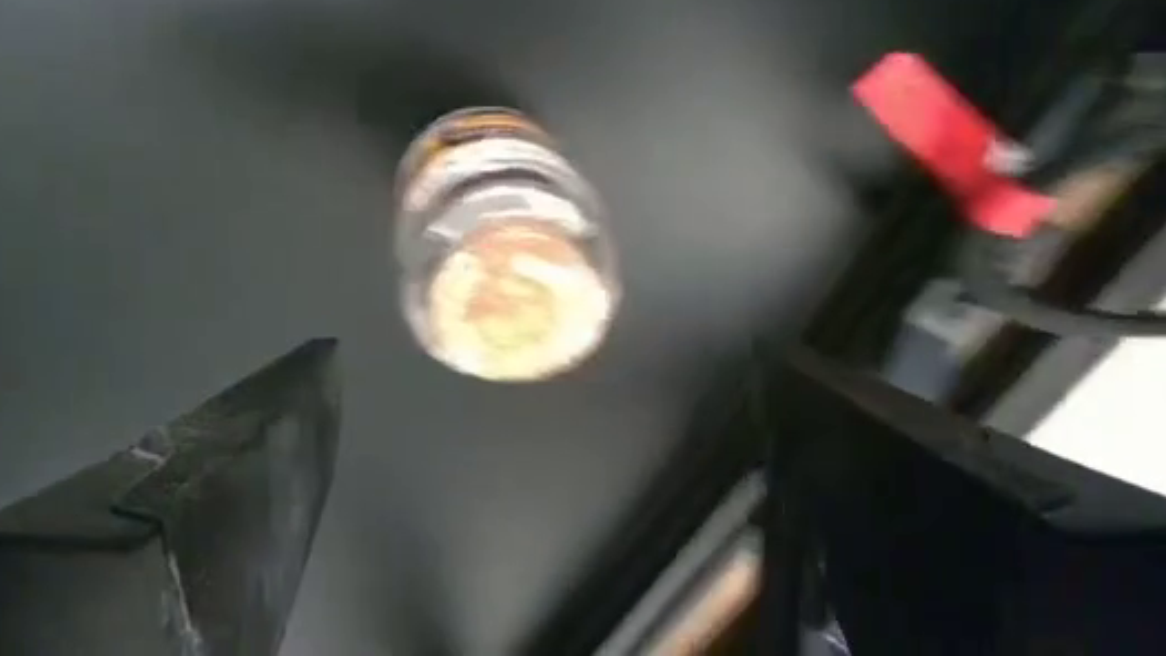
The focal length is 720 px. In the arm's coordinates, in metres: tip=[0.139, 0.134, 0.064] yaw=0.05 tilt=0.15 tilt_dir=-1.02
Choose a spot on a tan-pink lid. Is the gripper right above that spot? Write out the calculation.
Tan-pink lid: at (504, 247)
Spot straight below the gripper: (550, 317)
Error right in the picture ~ -0.008 m
Error up in the picture ~ 0.012 m
Picture right, in the arm's axes = (cos(yaw), sin(yaw)) = (cos(0.05), sin(0.05)) = (0.999, 0.050)
Picture up, in the arm's axes = (-sin(yaw), cos(yaw)) = (-0.050, 0.999)
Move = error right * picture right + error up * picture up = -0.008 * (0.999, 0.050) + 0.012 * (-0.050, 0.999) = (-0.009, 0.012) m
Target = tip + move = (0.139, 0.134) + (-0.009, 0.012) = (0.130, 0.146) m
Distance to move = sqrt((-0.009)**2 + 0.012**2) = 0.015 m
Lined up (within 0.02 m)? 0.015 < 0.02, so yes
